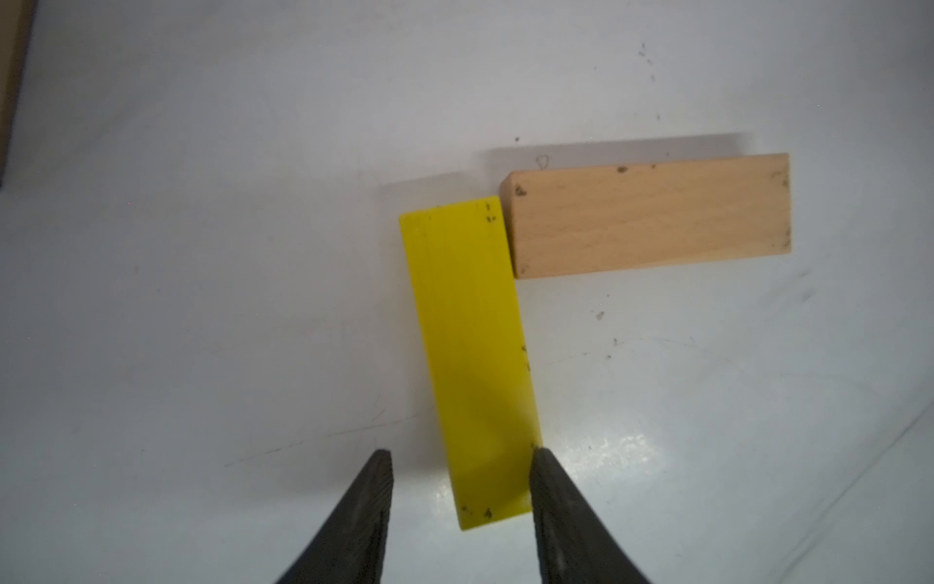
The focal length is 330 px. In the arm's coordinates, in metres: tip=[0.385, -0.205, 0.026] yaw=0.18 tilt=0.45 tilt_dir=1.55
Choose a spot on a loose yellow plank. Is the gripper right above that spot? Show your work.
Loose yellow plank: pixel (473, 354)
Spot straight below the gripper: (463, 470)
Error right in the picture ≈ 0.003 m
Error up in the picture ≈ 0.032 m
Picture right, in the arm's axes = (cos(yaw), sin(yaw)) = (cos(0.18), sin(0.18)) = (0.984, 0.179)
Picture up, in the arm's axes = (-sin(yaw), cos(yaw)) = (-0.179, 0.984)
Move = error right × picture right + error up × picture up = 0.003 × (0.984, 0.179) + 0.032 × (-0.179, 0.984) = (-0.003, 0.032) m
Goal = tip + move = (0.385, -0.205) + (-0.003, 0.032) = (0.382, -0.173) m
Distance to move = √((-0.003)² + 0.032²) = 0.032 m
Lined up (within 0.02 m)? 0.032 ≥ 0.02, so no
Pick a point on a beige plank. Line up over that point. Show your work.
Beige plank: pixel (650, 215)
Spot straight below the gripper: (463, 470)
Error right in the picture ≈ 0.055 m
Error up in the picture ≈ 0.069 m
Picture right, in the arm's axes = (cos(yaw), sin(yaw)) = (cos(0.18), sin(0.18)) = (0.984, 0.179)
Picture up, in the arm's axes = (-sin(yaw), cos(yaw)) = (-0.179, 0.984)
Move = error right × picture right + error up × picture up = 0.055 × (0.984, 0.179) + 0.069 × (-0.179, 0.984) = (0.042, 0.078) m
Goal = tip + move = (0.385, -0.205) + (0.042, 0.078) = (0.427, -0.127) m
Distance to move = √(0.042² + 0.078²) = 0.089 m
Lined up to begin with (within 0.02 m)? 0.089 ≥ 0.02, so no
